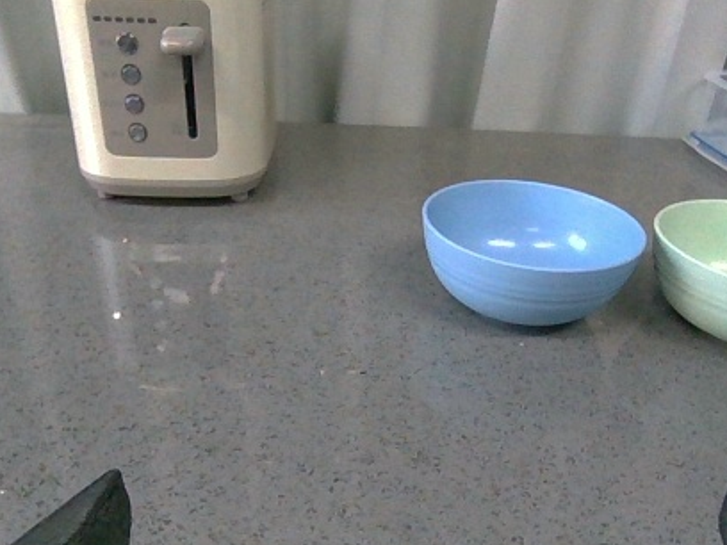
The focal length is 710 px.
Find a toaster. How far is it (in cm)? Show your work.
Pixel: (164, 27)
Endpoints: (62, 67), (271, 61)
Size in pixels = √((271 − 62)² + (67 − 61)²) = 209 px
Physical size ≈ 14.8 cm
Depth = focal length × physical size ÷ size in pixels = 710 × 14.8 ÷ 209 = 50.3 cm
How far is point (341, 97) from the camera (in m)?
0.78
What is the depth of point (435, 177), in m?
0.66
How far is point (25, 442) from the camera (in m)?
0.33
